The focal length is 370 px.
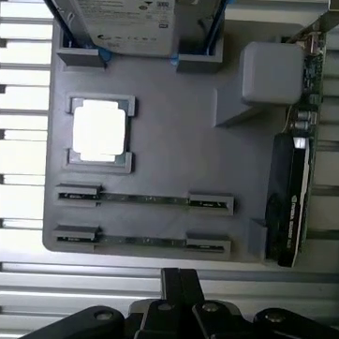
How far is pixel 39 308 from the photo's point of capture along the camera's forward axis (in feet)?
1.078

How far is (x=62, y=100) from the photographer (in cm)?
31.2

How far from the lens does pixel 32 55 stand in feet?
1.049

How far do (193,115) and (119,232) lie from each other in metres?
0.119

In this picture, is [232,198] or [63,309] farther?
[63,309]

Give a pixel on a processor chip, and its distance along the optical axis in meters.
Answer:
[99,130], 0.300 meters

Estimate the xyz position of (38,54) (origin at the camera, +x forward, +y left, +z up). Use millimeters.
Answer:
(320, 116, 101)

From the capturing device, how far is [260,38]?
317 mm

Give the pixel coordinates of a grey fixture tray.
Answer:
[159, 148]

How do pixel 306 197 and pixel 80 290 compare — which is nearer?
pixel 306 197

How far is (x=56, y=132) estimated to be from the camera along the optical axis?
31.3 centimetres

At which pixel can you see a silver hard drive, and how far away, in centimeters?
[131,4], 21.2 centimeters

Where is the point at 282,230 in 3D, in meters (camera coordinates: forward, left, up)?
(0.254, -0.077, -0.042)

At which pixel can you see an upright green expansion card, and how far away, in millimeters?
[301, 148], 245 millimeters

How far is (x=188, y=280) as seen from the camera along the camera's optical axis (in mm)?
140

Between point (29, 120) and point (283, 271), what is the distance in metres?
0.264

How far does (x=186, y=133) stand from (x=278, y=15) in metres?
0.130

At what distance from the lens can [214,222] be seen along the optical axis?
31.8 centimetres

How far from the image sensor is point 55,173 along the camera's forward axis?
31.4 centimetres

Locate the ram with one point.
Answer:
[143,197]

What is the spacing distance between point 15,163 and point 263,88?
0.766 feet

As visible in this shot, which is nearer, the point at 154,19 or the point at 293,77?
the point at 293,77
